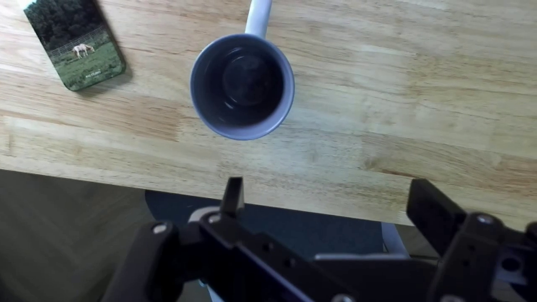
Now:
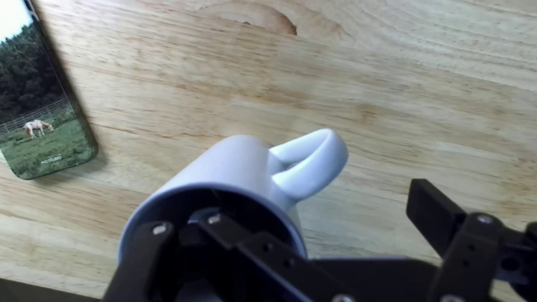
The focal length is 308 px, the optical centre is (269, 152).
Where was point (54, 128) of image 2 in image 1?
[95, 49]
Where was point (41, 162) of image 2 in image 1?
[85, 76]
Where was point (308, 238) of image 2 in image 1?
[281, 124]
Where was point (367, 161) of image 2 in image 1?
[316, 62]
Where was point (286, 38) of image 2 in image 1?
out of view
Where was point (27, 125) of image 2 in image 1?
[74, 48]
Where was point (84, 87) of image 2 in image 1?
[114, 19]
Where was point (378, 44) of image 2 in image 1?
out of view
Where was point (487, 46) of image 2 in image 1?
out of view
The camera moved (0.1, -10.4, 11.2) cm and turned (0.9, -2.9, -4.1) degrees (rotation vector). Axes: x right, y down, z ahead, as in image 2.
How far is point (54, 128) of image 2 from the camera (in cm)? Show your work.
Match in image 1: (95, 49)
Lens distortion: small
Corrected for the turn = (95, 49) rotated by (-0.9, 2.9, 4.1) degrees = (123, 46)
Disparity in y = 46 - 128 = -82 px
Pixels from centre = 46 - 152 = -106 px
Depth = (focal length * move down - pixels from centre * move ahead) / disparity = (308 * (-10.4) - (-106) * 11.2) / (-82) = (-3203.2 - (-1187.2)) / (-82) = -2016 / (-82) = 24.6 cm
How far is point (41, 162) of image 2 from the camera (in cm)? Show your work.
Match in image 1: (85, 76)
Lens distortion: small
Corrected for the turn = (85, 76) rotated by (-0.9, 2.9, 4.1) degrees = (112, 71)
Disparity in y = 71 - 162 = -91 px
Pixels from centre = 71 - 152 = -81 px
Depth = (focal length * move down - pixels from centre * move ahead) / disparity = (308 * (-10.4) - (-81) * 11.2) / (-91) = (-3203.2 - (-907.2)) / (-91) = -2296 / (-91) = 25.2 cm
